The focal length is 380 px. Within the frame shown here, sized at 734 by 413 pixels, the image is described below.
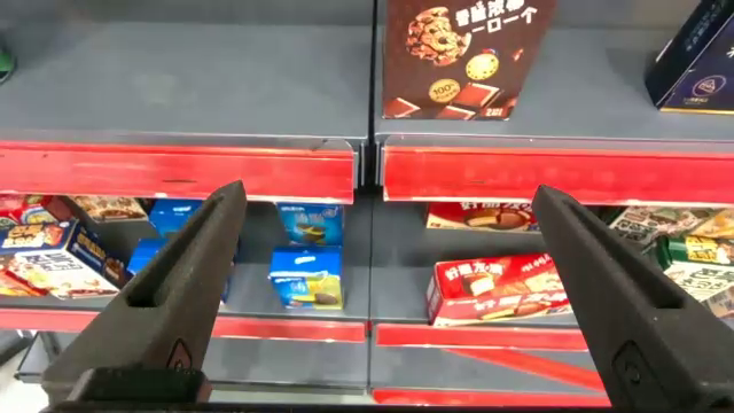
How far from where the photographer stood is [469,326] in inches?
23.51

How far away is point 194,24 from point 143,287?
35.1 cm

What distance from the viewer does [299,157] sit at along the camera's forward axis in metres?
0.278

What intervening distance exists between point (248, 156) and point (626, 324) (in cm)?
25.4

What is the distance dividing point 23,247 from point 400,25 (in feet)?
1.859

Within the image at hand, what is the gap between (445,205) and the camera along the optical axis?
63.9 centimetres

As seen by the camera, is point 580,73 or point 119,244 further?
point 119,244

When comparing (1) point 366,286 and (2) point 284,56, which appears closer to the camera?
(2) point 284,56

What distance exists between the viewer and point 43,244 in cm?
49.2

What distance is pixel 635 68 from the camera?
296 millimetres

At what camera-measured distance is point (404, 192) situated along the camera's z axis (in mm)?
276

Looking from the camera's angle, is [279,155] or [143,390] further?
[279,155]

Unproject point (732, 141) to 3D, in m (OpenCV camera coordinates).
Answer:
(0.249, -0.043, 0.253)

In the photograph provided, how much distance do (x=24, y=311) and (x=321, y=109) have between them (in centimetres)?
63.6

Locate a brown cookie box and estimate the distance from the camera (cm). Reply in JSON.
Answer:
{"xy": [466, 57], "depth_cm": 22.7}

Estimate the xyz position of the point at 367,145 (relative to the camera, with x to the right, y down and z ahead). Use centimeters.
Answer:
(0.2, -4.5, 28.1)

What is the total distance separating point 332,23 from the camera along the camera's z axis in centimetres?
36.4

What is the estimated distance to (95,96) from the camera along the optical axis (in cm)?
29.6
